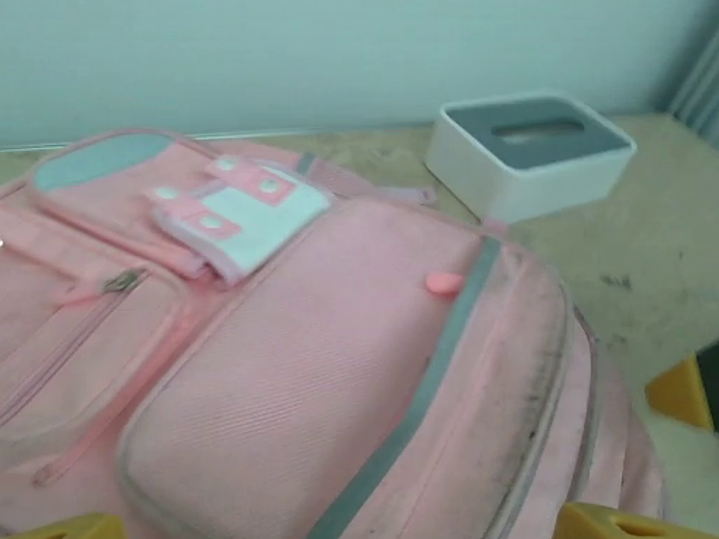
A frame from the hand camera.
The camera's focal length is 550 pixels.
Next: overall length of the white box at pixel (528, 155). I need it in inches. 7.8in
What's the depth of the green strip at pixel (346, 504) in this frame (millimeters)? 194mm
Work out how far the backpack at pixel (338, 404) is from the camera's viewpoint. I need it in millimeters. 232mm
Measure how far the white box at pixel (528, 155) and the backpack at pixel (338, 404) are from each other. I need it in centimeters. 35.3cm
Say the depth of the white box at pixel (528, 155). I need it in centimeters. 48.0cm
